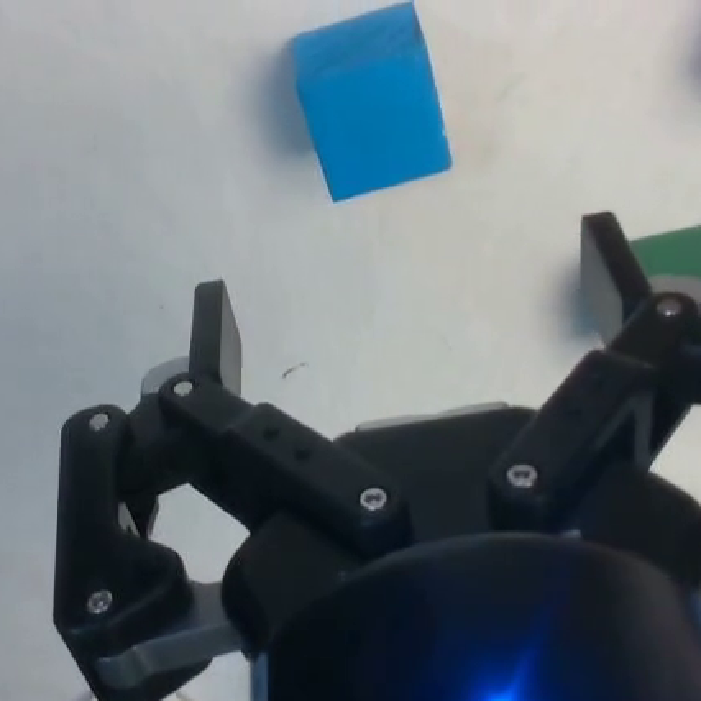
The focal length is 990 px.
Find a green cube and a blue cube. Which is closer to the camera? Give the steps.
Green cube: at (687, 261), depth ≈ 44.0 cm
Blue cube: at (366, 89), depth ≈ 36.6 cm
Comparison: 36.6 < 44.0
Answer: blue cube
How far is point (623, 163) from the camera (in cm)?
43.8
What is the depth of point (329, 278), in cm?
47.7
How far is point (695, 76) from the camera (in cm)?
41.4
